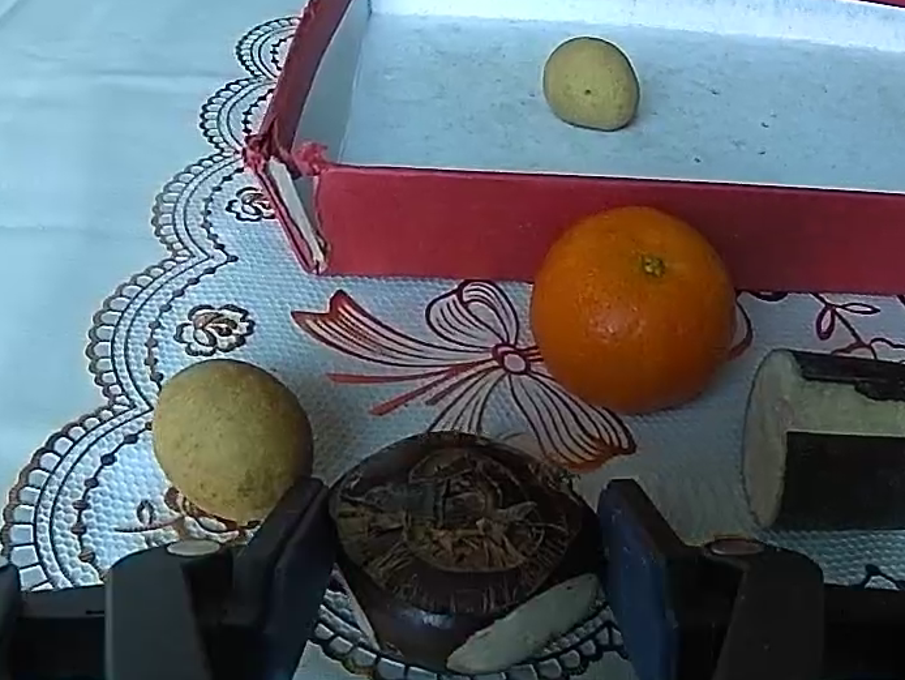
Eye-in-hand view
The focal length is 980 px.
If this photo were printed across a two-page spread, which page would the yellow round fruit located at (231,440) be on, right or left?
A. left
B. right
A
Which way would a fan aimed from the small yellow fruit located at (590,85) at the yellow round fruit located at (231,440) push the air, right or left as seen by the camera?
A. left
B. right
A
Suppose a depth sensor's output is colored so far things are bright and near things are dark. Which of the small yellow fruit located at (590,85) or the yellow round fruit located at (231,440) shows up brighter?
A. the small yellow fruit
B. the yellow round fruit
A
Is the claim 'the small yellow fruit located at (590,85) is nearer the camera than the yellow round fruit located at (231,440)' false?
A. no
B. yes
B
